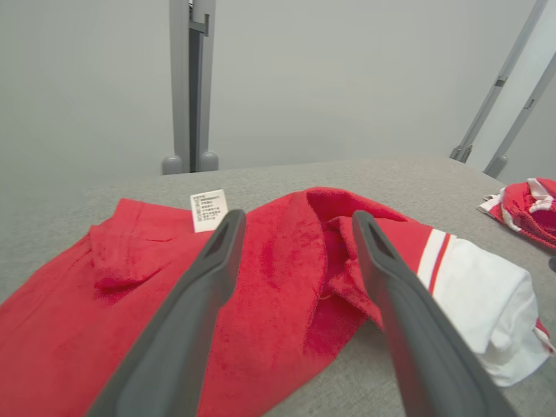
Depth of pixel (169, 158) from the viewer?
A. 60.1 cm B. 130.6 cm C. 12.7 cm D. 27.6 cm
A

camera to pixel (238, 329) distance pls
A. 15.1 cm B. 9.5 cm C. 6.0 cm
A

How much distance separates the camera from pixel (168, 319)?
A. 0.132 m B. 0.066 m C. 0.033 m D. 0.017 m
B

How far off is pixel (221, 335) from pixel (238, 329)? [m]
0.009 m

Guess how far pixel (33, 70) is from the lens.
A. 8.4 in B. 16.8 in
B

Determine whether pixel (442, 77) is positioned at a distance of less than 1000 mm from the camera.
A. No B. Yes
B

